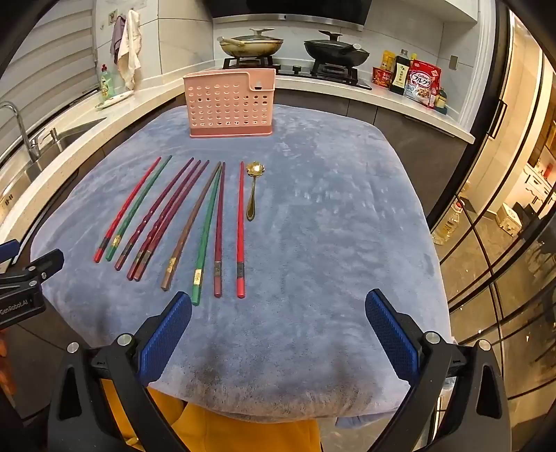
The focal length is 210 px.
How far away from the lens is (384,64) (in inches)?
34.38

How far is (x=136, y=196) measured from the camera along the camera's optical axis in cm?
29.3

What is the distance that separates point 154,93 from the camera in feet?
1.969

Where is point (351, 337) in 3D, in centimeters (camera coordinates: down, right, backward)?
(10.2, 7.1, -18.7)

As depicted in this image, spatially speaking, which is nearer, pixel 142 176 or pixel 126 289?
pixel 126 289

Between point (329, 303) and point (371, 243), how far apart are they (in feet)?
0.343

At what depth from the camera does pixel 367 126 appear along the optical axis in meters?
0.542

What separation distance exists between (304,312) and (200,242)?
0.470 feet

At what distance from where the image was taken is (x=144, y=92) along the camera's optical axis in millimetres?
642

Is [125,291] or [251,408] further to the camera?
[125,291]

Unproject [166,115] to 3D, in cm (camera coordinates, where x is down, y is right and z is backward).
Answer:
(-37.5, -35.7, -54.0)

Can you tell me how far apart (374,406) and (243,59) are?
1.292 metres

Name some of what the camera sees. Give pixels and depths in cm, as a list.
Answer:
- blue-grey cloth [329, 225]: 27.8 cm
- pink perforated utensil holder [231, 103]: 36.8 cm
- small gold spoon [252, 191]: 31.1 cm

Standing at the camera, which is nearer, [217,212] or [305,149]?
[217,212]

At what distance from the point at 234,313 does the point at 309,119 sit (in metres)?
0.523

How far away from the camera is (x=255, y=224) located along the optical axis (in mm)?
271

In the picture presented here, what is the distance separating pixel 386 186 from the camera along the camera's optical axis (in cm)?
34.8

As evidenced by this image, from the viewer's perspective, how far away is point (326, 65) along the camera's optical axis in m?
0.816
